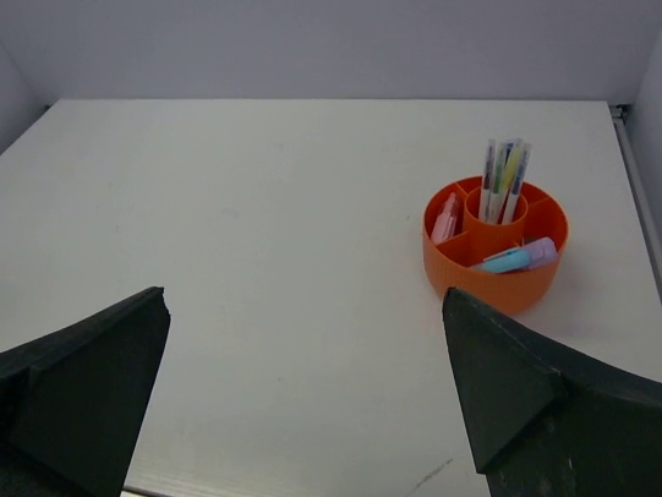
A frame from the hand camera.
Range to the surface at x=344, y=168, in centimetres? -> 75.0
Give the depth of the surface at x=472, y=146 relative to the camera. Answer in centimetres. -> 74.5
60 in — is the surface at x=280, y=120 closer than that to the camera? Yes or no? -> Yes
